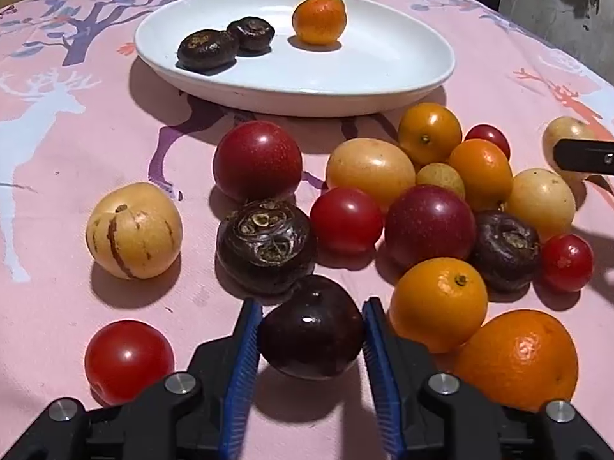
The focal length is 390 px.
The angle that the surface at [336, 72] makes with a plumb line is 89 deg.
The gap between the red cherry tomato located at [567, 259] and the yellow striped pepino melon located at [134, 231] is 6 inches.
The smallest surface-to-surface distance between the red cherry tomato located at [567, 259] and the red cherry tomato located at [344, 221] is 3 inches.
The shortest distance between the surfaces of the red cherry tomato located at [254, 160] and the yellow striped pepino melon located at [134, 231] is 1 inch.
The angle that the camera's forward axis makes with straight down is 42 deg.
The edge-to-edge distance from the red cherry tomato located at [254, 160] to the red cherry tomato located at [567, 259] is 5 inches.
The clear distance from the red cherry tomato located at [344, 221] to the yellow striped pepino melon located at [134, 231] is 2 inches.
